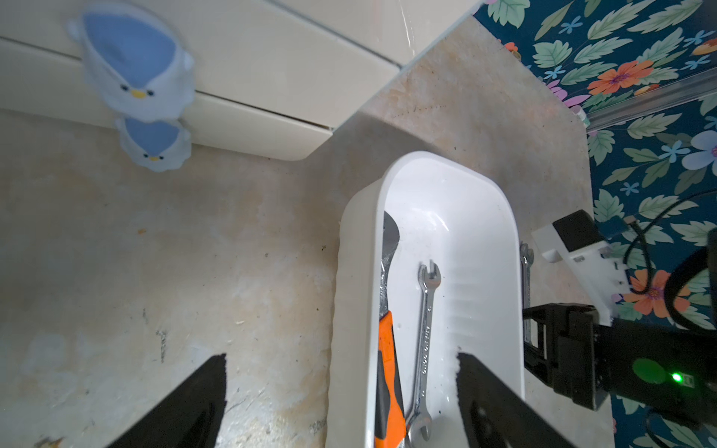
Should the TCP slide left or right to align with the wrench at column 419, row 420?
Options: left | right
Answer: right
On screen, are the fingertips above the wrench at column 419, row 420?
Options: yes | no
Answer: yes
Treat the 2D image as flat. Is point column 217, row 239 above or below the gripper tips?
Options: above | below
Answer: above
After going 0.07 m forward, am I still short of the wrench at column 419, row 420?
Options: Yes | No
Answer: No
